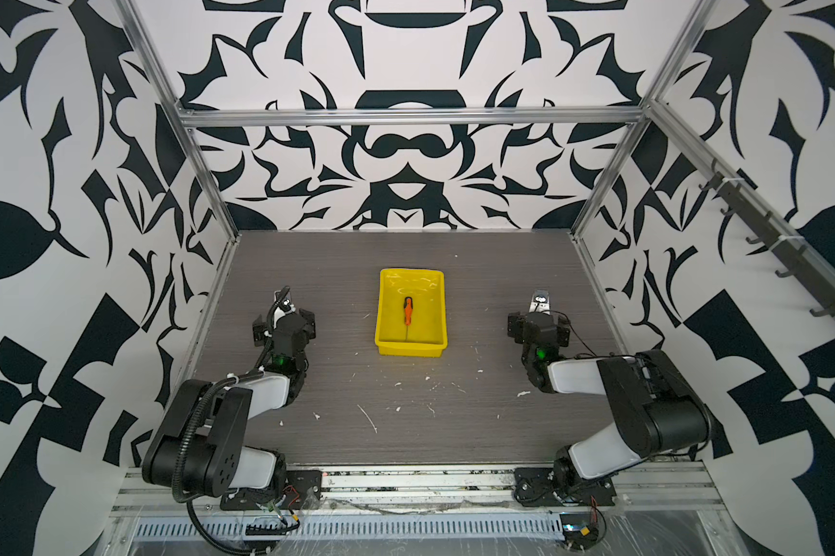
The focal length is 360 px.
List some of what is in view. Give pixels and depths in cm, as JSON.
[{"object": "orange black screwdriver", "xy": [408, 303], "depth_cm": 102.7}, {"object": "white slotted cable duct", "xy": [170, 531], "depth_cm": 71.0}, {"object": "yellow plastic bin", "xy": [425, 335], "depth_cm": 99.0}]
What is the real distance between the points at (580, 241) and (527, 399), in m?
0.663
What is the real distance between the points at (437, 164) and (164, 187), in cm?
73.6
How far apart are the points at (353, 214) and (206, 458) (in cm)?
90.1
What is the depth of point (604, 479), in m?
0.648
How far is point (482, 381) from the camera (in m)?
0.914
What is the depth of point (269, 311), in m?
0.660
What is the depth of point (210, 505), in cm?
74.0
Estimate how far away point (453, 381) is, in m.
0.908
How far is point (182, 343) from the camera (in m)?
1.014
